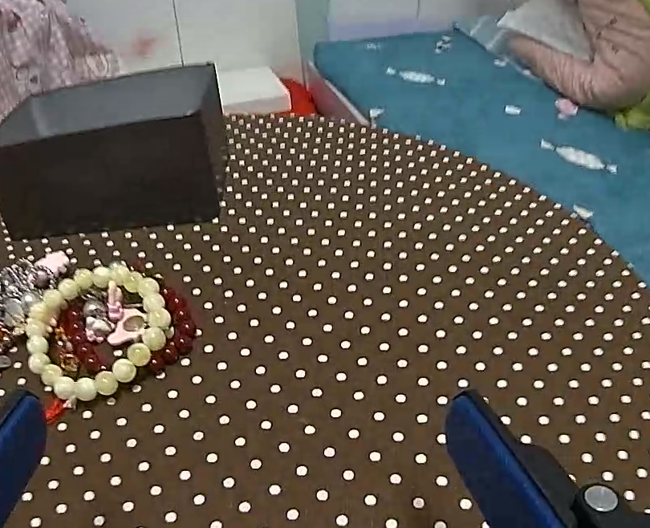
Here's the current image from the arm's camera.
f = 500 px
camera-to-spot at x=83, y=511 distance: 146 millimetres
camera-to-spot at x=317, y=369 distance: 198 millimetres
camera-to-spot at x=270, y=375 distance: 197 millimetres
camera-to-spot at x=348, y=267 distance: 247 millimetres
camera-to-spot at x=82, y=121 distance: 243 millimetres
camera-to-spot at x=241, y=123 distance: 387 millimetres
